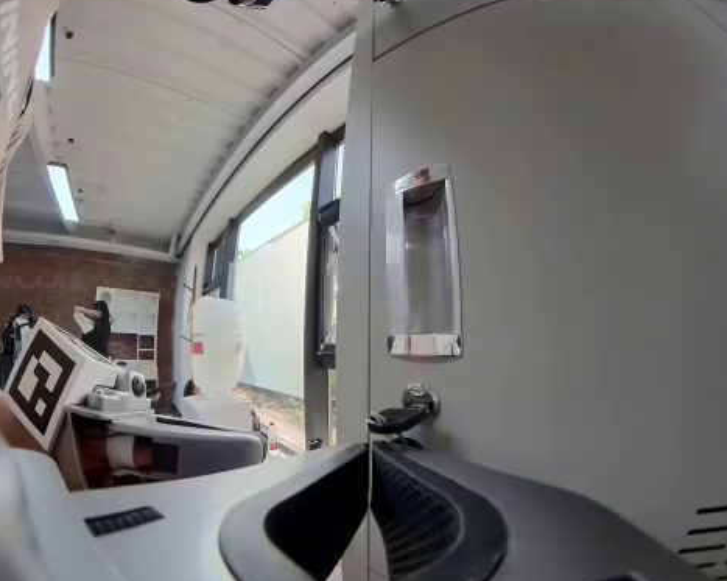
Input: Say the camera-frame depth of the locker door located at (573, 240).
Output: Roughly 7.9 cm.
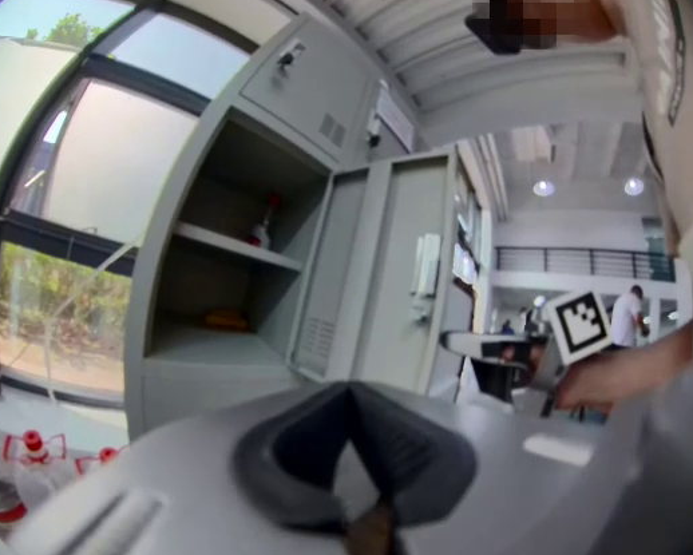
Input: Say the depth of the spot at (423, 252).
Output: Roughly 27.6 cm.
